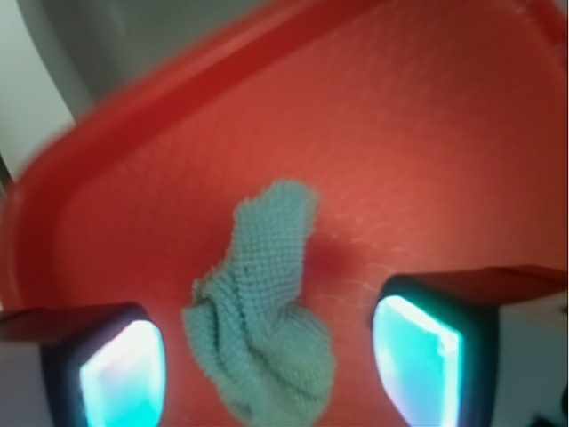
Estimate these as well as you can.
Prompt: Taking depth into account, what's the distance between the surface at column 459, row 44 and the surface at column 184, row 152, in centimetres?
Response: 12.9 centimetres

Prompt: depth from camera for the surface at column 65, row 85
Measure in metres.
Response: 0.131 metres

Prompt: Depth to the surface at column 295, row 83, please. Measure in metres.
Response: 0.122 metres

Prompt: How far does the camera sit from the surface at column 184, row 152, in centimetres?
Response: 12.3 centimetres

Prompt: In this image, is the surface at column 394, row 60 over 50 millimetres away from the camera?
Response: Yep

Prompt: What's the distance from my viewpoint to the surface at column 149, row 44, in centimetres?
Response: 17.0 centimetres

